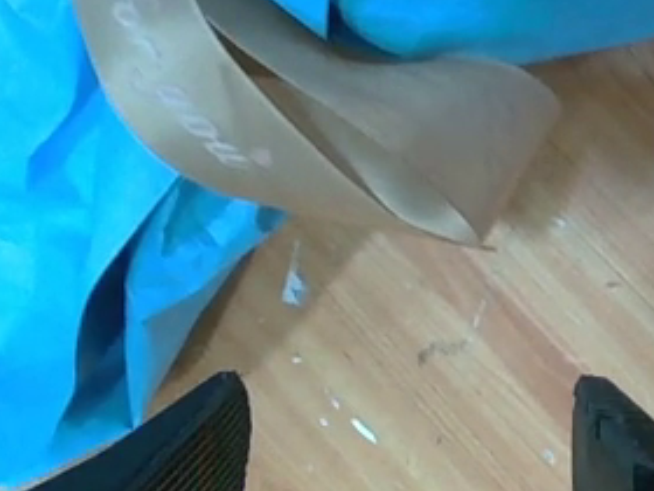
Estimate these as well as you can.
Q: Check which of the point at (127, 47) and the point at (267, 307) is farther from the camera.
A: point at (267, 307)
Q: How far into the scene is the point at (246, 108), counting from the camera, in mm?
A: 174
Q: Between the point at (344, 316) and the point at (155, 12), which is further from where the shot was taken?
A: point at (344, 316)
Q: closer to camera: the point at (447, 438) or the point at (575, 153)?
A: point at (575, 153)
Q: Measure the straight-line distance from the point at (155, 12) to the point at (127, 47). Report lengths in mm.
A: 9
